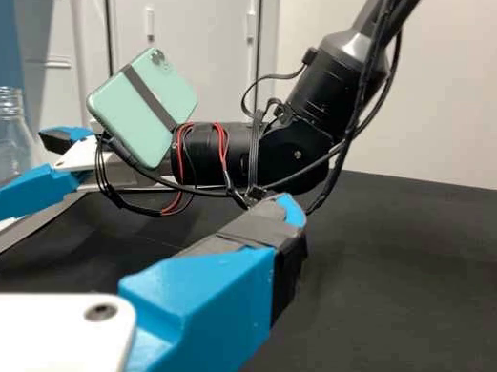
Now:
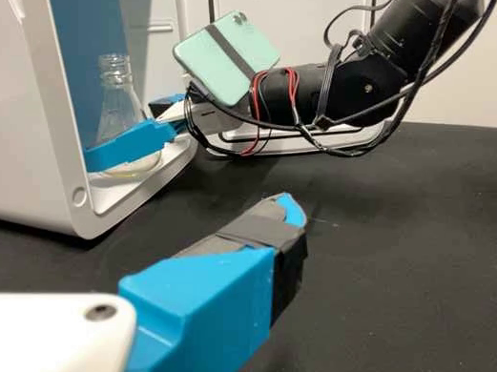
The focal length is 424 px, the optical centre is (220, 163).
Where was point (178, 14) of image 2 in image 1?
[77, 54]
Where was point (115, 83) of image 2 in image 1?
[4, 115]
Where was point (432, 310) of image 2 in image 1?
[278, 332]
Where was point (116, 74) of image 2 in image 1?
[6, 106]
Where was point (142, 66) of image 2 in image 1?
[38, 99]
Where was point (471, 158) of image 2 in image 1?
[338, 199]
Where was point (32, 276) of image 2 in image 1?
out of view
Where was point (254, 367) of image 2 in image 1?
out of view
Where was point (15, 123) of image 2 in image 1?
out of view
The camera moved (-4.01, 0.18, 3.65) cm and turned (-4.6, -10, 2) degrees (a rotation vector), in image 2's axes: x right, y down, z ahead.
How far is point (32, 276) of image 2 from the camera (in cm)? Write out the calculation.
Match in image 1: out of view, so can't triangulate
Depth by eye ≈ 38.0 cm
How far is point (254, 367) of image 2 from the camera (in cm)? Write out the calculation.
Match in image 1: out of view, so can't triangulate
Depth by eye ≈ 27.8 cm
